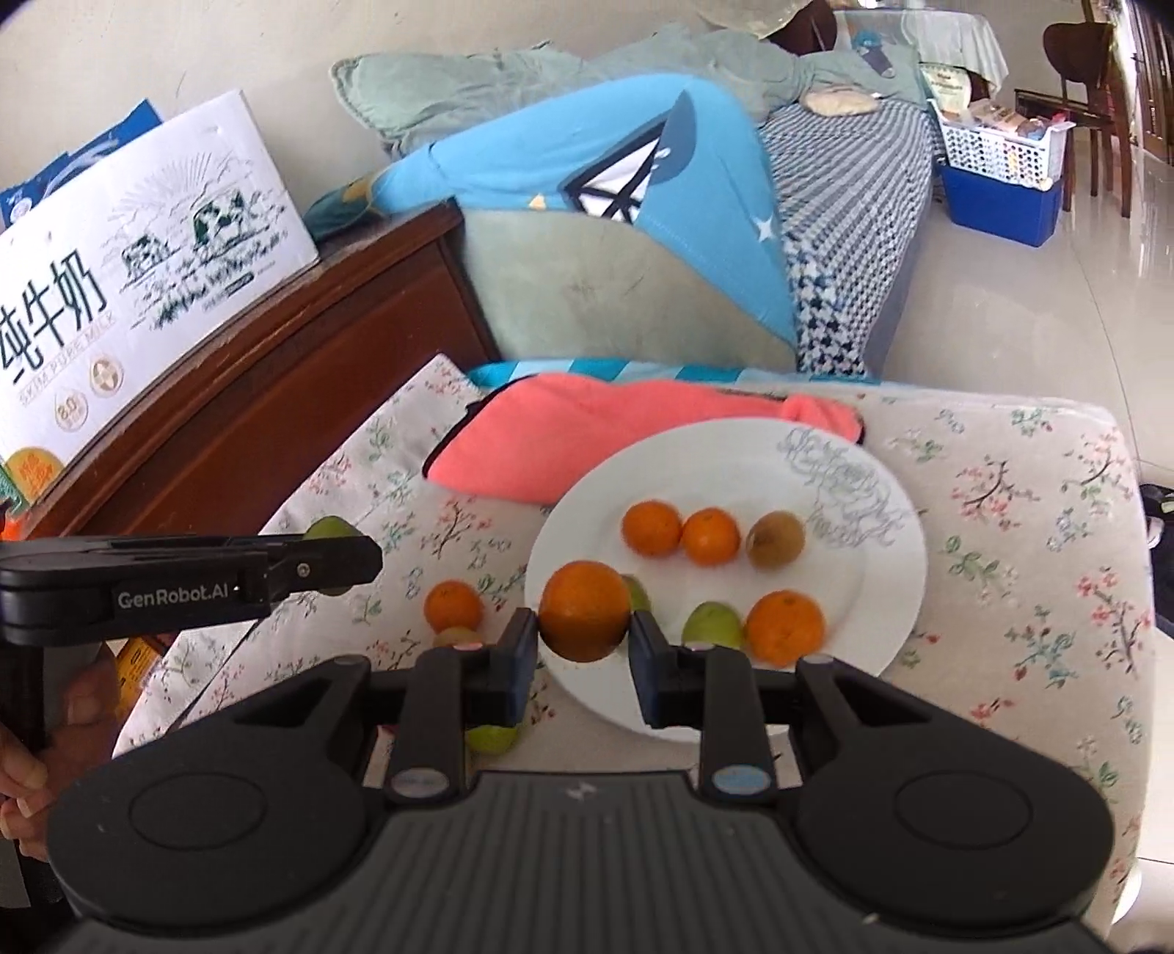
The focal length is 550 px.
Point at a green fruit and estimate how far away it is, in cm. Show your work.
Position in the image: (715, 624)
Edges: (686, 620), (742, 627)
Apparent span = √((742 − 686)² + (627 − 620)²) = 56 px
Real span ≈ 2.4 cm
Depth = focal length × real span ÷ apparent span = 550 × 2.4 ÷ 56 = 23.6 cm
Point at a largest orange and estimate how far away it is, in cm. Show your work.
Position in the image: (585, 607)
Edges: (573, 660), (595, 561)
Apparent span = √((595 − 573)² + (660 − 561)²) = 101 px
Real span ≈ 2.7 cm
Depth = focal length × real span ÷ apparent span = 550 × 2.7 ÷ 101 = 14.7 cm
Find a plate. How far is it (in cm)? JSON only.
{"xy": [862, 564], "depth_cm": 23.9}
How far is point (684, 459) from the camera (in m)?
0.331
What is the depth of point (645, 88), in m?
0.311
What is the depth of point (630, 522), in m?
0.281
